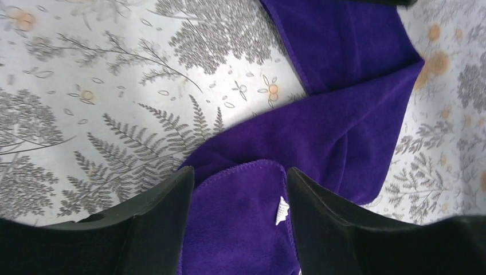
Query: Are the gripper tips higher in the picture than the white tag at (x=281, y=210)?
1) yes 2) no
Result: 1)
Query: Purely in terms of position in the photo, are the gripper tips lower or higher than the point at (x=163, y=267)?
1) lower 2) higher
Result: 2)
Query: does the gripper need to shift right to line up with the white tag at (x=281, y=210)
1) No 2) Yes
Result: 2)
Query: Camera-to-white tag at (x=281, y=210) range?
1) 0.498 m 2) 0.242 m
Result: 2)
